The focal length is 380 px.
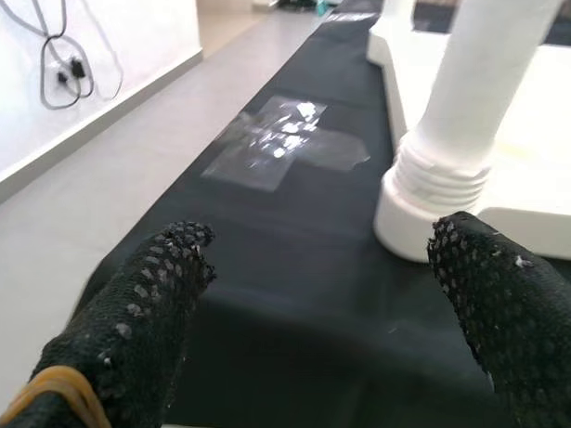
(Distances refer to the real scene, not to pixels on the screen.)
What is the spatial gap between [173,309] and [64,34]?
4.648 feet

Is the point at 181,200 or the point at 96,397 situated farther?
the point at 181,200

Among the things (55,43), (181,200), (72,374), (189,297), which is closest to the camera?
(72,374)

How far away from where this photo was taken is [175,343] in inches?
2.98

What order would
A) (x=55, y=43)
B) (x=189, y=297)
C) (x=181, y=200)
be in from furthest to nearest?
(x=55, y=43) → (x=181, y=200) → (x=189, y=297)

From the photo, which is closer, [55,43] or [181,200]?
[181,200]

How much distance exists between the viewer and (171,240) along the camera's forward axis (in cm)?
8.8

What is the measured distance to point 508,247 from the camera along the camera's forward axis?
7.8 cm

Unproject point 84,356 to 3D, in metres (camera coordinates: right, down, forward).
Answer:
(-0.031, 0.022, 0.059)

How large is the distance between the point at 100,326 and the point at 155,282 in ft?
0.047

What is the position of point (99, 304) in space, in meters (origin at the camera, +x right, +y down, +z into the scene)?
(-0.032, 0.016, 0.066)

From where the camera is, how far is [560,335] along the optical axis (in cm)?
6.0

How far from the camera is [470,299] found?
0.083 m

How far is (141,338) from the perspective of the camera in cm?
6.4

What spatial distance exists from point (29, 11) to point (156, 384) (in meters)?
1.388

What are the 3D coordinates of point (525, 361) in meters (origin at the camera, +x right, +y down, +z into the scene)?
(0.042, 0.026, 0.065)

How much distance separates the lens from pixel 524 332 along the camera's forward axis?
6.6cm

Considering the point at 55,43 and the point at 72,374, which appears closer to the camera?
the point at 72,374

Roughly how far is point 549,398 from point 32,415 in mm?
80

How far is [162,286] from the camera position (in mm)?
76

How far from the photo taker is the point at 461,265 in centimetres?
8.7
